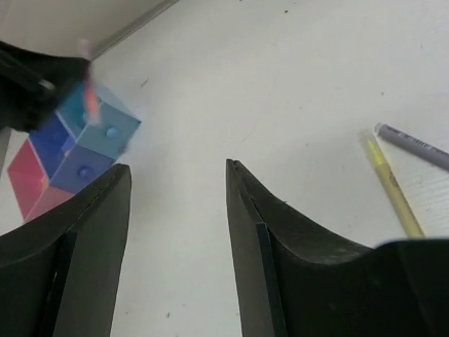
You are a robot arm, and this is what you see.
Input: If the image centre were the origin and the x-axis pointed left, would the yellow pen at pixel x=387, y=179's x value be positive or negative?
Output: negative
Input: Compared with the right side of the image, does the left side show less or more of the yellow pen at pixel x=387, y=179?
Output: less
